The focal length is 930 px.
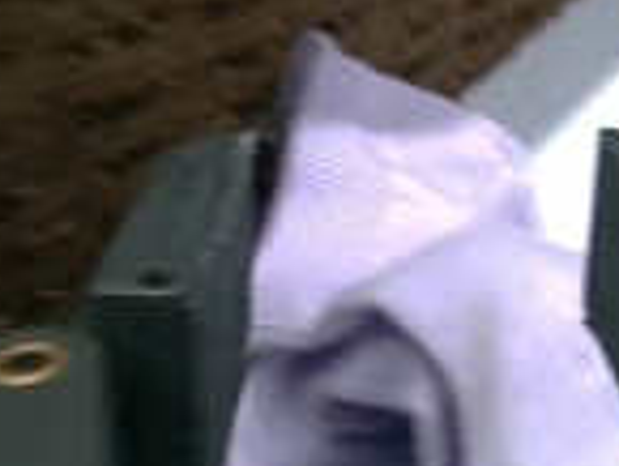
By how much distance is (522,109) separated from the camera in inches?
10.09

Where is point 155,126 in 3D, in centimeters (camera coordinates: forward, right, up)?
(15.2, -2.5, 1.8)

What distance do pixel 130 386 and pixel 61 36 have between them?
0.065 m

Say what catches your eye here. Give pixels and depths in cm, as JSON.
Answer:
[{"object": "cloth", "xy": [424, 391], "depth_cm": 14.1}]

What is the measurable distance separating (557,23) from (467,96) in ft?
0.158

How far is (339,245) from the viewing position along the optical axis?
6.44 inches

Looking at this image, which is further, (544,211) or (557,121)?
(557,121)

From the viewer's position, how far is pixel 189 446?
0.077 meters

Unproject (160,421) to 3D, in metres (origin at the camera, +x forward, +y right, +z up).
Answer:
(0.077, -0.012, -0.015)

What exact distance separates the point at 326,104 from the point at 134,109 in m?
0.039

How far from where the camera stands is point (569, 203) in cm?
23.6

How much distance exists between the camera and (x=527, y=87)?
0.262m

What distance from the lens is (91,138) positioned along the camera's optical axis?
142mm

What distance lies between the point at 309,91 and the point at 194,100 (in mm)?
24

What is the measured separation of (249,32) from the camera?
156mm

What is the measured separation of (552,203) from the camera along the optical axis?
0.236 metres
